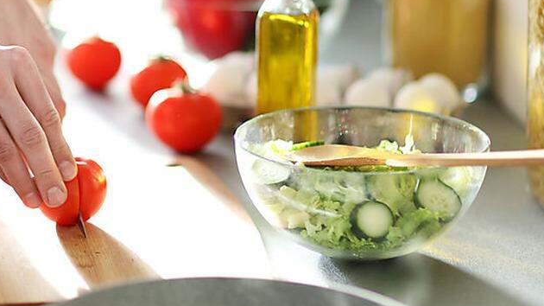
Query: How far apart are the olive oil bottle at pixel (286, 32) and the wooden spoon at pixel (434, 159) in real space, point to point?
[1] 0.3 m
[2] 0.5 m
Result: 1
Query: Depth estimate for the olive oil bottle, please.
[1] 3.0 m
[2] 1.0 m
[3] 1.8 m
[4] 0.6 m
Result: 3
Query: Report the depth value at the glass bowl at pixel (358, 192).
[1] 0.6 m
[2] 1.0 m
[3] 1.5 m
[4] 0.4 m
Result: 3
